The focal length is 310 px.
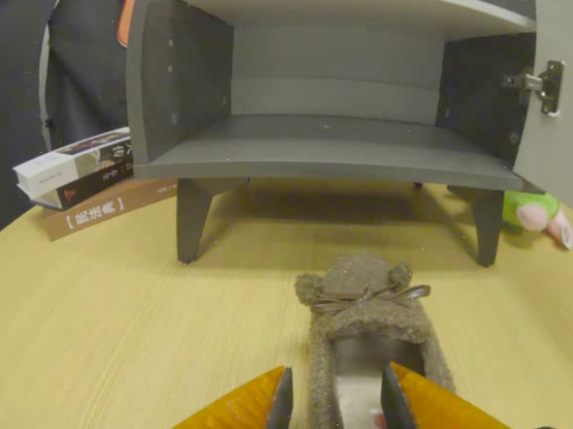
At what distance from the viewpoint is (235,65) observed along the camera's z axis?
453 millimetres

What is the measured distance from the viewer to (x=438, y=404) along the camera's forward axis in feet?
0.287

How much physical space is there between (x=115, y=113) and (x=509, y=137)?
90.1 centimetres

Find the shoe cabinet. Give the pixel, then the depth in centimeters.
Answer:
(330,78), 46.1 centimeters

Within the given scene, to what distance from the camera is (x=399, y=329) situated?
6.08 inches

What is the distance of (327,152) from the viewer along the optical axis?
27.3 cm

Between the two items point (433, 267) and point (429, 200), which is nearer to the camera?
point (433, 267)

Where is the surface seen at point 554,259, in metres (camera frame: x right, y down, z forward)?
(0.367, 0.060, 0.309)

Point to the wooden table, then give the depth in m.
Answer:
[87, 350], 0.209 m

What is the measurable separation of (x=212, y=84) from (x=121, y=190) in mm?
229

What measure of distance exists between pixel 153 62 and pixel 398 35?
38.3 cm

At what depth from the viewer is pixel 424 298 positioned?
26.4 centimetres

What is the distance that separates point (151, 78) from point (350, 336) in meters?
0.285

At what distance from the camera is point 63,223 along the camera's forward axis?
39.3cm

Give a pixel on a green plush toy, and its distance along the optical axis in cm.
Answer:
(535,212), 30.8 cm

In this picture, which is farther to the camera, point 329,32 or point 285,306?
point 329,32

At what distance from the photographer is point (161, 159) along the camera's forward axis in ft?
0.893

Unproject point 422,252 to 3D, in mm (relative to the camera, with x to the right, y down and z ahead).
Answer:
(158, 49, 339)

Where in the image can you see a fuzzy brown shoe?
(366, 350)

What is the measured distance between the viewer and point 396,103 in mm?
472

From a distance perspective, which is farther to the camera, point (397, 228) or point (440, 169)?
point (397, 228)
